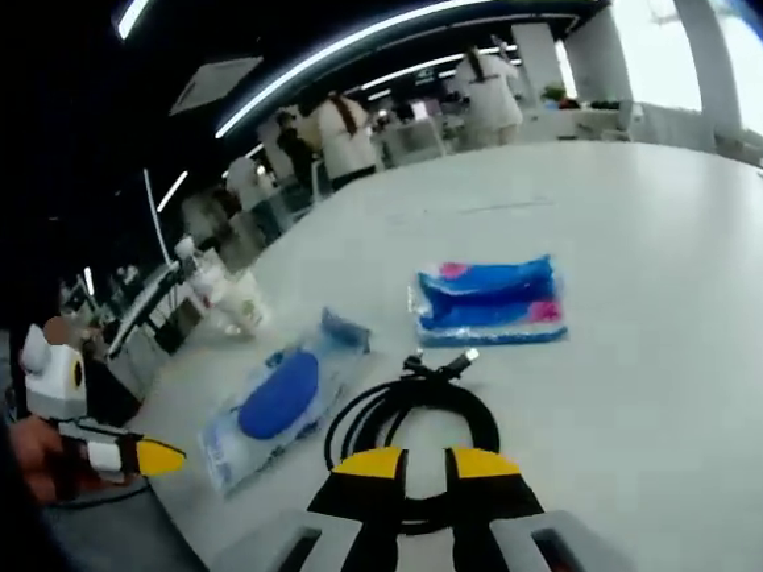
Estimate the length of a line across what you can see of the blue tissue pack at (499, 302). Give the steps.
Actual size ≈ 13.2 cm
Opposite edges: (410, 308), (559, 298)
Apparent size = √((559 - 410)² + (308 - 298)²) = 149 px
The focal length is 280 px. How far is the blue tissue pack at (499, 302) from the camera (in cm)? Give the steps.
Depth = focal length × actual size / apparent size = 280 × 13.2 / 149 = 24.8 cm
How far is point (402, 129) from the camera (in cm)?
219.1
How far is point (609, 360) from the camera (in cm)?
16.8
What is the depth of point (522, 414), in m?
0.17
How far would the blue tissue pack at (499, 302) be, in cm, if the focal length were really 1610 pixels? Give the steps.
Depth = focal length × actual size / apparent size = 1610 × 13.2 / 149 = 142.6 cm
